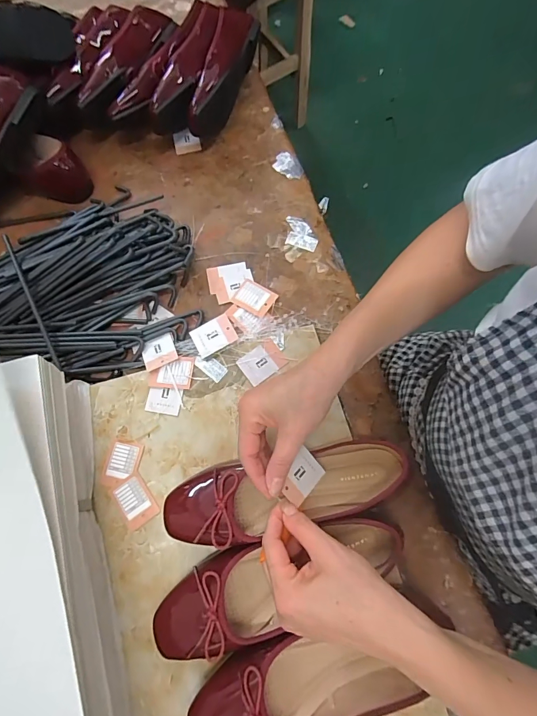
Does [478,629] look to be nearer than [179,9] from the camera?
Yes

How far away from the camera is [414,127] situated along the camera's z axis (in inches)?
59.27

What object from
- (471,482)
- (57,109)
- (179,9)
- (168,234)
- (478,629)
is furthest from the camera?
(179,9)

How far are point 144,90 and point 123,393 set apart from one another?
414 millimetres

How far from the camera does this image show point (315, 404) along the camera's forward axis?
0.312 m

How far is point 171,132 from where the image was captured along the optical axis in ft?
1.834

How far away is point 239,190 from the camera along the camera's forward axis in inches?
21.20

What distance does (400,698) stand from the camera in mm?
306

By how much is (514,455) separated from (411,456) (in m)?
0.172

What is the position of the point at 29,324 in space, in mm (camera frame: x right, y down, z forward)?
(-290, -40, 443)

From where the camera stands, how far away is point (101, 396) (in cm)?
42.5

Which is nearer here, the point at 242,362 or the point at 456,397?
the point at 456,397

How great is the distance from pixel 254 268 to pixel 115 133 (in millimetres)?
319

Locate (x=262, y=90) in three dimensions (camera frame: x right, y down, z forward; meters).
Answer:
(-0.010, -0.435, 0.607)

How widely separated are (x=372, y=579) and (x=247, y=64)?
0.710 m

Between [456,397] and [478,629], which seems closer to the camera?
[456,397]

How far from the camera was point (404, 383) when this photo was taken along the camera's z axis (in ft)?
1.520

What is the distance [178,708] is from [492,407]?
1.258ft

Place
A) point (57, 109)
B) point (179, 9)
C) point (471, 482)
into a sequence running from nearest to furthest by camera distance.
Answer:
point (471, 482), point (57, 109), point (179, 9)

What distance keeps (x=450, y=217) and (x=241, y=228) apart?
0.261 meters

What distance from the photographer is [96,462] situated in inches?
15.83

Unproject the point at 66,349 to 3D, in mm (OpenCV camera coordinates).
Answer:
(-240, -10, 434)

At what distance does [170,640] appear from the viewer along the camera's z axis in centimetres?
32.6
